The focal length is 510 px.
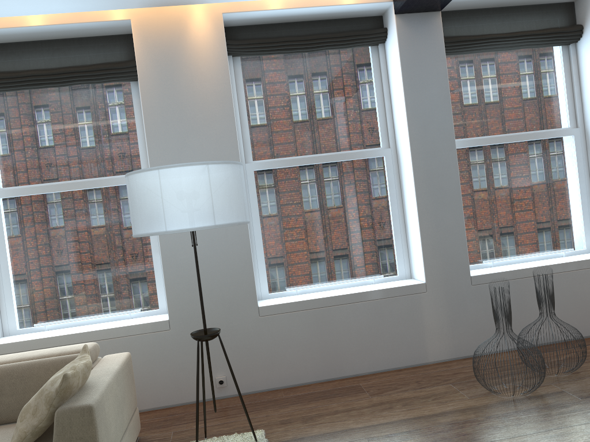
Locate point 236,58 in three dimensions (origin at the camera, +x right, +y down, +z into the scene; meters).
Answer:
(-0.50, -1.39, 4.37)

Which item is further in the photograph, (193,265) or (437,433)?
(193,265)

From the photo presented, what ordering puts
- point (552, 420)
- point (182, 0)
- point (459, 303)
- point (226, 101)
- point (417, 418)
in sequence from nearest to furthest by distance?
1. point (552, 420)
2. point (417, 418)
3. point (182, 0)
4. point (226, 101)
5. point (459, 303)

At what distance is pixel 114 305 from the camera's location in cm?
423

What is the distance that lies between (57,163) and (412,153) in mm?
2921

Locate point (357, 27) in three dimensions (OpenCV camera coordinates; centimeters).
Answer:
(54, -168, 443)

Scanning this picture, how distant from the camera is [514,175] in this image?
4.68m

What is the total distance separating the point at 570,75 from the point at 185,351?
4254 mm

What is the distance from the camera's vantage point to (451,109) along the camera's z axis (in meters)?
4.24

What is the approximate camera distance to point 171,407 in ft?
13.0

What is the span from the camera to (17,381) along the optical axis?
2991mm

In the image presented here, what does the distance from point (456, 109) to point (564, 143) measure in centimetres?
109

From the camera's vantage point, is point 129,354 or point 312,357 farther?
point 312,357

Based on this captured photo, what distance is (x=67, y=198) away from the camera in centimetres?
417

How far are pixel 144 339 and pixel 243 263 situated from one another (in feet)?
3.12

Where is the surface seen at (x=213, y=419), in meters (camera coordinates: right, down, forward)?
(-0.58, 1.41, 3.61)

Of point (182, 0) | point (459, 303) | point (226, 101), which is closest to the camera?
point (182, 0)

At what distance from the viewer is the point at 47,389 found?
257 centimetres

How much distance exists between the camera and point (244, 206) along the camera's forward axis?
301 cm

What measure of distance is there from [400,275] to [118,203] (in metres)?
2.50

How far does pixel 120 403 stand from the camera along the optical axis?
2996 mm

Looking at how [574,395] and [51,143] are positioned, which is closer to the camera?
[574,395]

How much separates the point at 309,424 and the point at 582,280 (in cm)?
274
